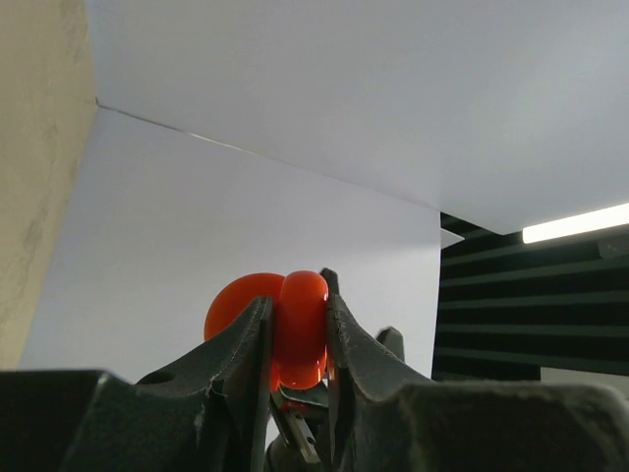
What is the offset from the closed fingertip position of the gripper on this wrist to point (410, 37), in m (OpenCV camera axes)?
(0.138, -0.313, 0.396)

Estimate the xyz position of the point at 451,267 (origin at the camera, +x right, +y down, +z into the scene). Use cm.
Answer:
(90.2, 19.6, 260.8)

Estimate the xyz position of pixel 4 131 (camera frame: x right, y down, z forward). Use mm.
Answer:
(-293, -100, 351)

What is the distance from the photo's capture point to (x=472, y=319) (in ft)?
7.991

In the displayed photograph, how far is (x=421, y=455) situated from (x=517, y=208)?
116.8 centimetres

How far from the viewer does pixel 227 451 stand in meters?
0.063

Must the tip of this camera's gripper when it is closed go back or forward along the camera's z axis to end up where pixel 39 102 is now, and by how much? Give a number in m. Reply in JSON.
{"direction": "forward", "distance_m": 0.275}

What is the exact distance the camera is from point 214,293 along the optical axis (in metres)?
0.787

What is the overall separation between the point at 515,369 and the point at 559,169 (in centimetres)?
170.9

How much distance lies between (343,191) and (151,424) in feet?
3.198

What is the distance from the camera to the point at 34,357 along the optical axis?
62.6 cm

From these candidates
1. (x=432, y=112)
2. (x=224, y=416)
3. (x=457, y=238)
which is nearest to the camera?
(x=224, y=416)

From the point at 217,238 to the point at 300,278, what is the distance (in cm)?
70.2

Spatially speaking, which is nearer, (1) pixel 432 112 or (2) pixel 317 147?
(1) pixel 432 112

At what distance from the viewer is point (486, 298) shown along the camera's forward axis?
236.4 cm

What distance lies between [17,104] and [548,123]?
0.784 metres

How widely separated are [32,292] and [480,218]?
3.622ft

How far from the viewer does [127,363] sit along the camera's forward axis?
68.4cm

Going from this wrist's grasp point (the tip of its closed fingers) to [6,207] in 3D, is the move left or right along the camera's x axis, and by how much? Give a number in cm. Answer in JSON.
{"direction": "left", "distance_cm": 32.3}

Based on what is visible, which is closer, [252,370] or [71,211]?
[252,370]

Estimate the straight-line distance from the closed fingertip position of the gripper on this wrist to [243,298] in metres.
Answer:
0.028

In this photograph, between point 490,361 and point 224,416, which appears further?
point 490,361

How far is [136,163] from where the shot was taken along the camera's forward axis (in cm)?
77.3

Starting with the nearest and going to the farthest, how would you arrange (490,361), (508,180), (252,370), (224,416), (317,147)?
1. (224,416)
2. (252,370)
3. (317,147)
4. (508,180)
5. (490,361)

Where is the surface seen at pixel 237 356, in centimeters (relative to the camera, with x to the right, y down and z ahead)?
(-1.8, 2.6, 8.4)

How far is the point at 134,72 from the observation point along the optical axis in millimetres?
662

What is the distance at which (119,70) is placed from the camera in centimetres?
65.9
